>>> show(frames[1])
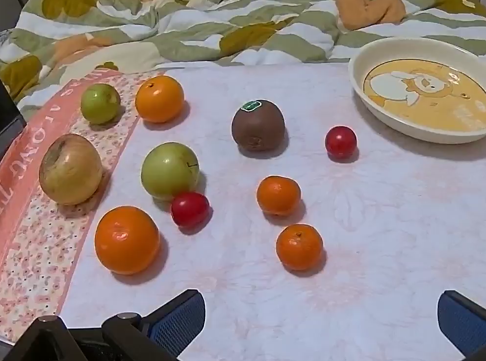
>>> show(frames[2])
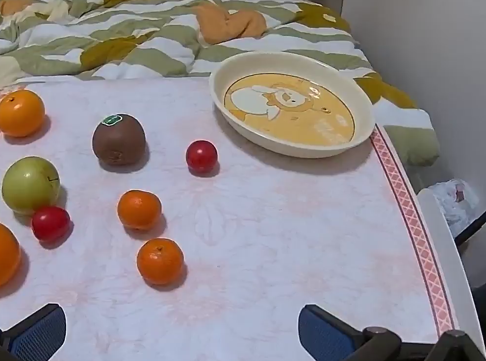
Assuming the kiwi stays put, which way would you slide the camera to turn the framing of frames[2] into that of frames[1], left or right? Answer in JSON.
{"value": "left"}

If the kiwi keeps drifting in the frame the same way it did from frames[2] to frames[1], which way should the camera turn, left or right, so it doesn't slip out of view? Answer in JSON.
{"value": "right"}

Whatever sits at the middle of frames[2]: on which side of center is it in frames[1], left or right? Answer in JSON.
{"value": "right"}

